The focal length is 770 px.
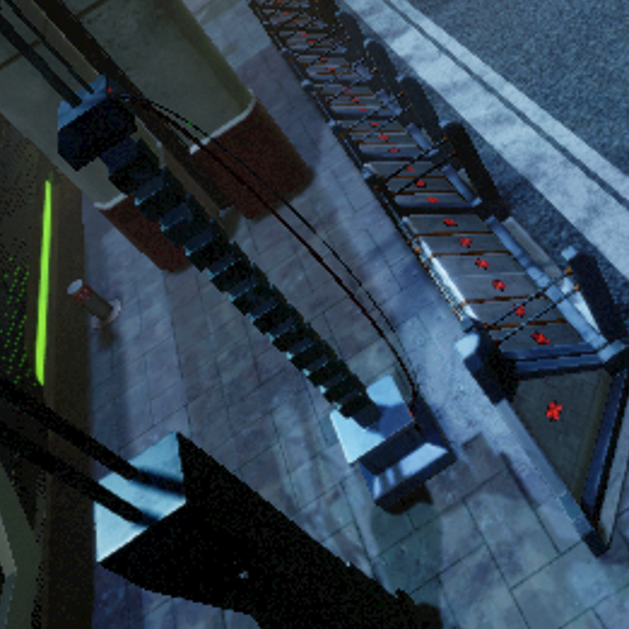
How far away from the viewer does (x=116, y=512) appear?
3553 mm

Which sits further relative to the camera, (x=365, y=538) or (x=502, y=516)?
(x=365, y=538)

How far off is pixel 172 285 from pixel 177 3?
333 cm

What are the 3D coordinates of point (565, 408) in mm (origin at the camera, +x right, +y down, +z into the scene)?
(1735, 652, 5106)

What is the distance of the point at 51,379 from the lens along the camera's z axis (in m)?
12.1

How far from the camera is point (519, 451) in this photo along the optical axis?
5658 mm

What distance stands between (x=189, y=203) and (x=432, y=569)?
3020 millimetres

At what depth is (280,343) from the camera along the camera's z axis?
205 inches

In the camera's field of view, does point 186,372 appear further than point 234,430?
Yes

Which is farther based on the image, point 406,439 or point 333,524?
point 333,524

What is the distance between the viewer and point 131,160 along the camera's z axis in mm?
4322

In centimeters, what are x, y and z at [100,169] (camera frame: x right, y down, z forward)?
(-228, -161, 920)

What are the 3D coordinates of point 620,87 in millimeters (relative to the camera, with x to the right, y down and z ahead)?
(3268, -2430, 7733)

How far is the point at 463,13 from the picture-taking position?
10733mm

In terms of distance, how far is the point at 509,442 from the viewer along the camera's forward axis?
5.76 m

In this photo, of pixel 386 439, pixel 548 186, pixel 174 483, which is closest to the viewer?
pixel 174 483

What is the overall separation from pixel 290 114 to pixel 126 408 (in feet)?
16.4

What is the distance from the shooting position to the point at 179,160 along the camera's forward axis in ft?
32.5

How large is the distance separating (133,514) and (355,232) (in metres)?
5.54

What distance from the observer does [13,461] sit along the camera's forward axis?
809 centimetres

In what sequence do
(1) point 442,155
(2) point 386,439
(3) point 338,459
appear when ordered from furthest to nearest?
(1) point 442,155 > (3) point 338,459 > (2) point 386,439

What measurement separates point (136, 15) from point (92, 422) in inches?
170

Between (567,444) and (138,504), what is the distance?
2.78 metres
